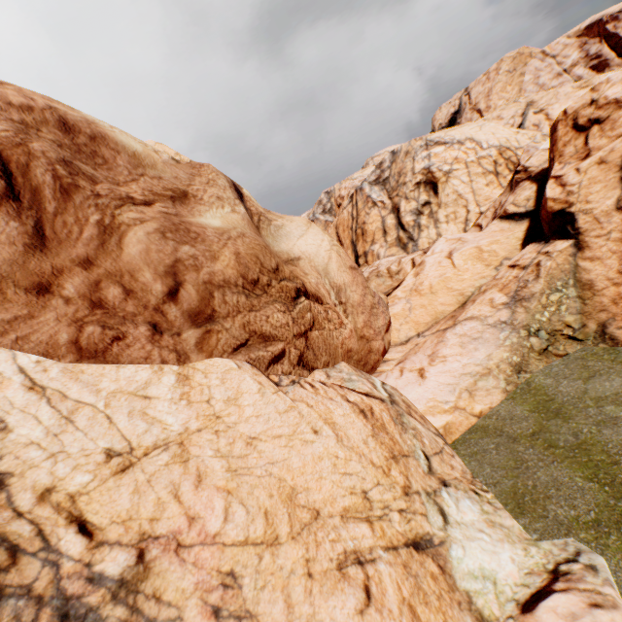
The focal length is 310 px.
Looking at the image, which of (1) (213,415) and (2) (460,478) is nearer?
(1) (213,415)

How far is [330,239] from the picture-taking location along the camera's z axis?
13.3m

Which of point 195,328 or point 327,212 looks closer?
point 195,328

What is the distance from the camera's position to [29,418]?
16.7 feet

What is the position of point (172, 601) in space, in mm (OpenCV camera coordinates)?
(-1778, 3724, 3992)

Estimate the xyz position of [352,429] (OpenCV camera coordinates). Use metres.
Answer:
(0.96, 2.75, 7.23)

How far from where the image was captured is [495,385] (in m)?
10.5

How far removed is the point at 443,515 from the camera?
629 centimetres

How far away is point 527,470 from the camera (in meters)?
7.34

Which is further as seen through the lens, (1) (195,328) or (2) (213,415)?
(1) (195,328)

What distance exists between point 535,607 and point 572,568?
95 cm

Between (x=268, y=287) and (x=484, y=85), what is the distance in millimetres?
90779

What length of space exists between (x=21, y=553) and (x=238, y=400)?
3.93 m

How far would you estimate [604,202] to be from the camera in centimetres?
1045

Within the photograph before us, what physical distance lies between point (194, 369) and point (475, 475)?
754cm

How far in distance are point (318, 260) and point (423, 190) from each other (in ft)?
65.3

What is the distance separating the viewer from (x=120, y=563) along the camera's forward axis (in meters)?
4.03

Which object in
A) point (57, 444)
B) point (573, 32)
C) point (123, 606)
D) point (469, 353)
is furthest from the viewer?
point (573, 32)

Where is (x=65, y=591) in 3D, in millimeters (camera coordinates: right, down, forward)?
(-2876, 3286, 3645)

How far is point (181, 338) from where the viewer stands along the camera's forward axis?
24.8ft

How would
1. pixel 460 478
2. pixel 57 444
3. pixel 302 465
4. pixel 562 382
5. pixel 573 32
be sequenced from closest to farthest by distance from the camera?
pixel 57 444
pixel 302 465
pixel 460 478
pixel 562 382
pixel 573 32

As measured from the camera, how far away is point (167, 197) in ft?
30.9

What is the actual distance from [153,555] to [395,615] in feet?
11.5
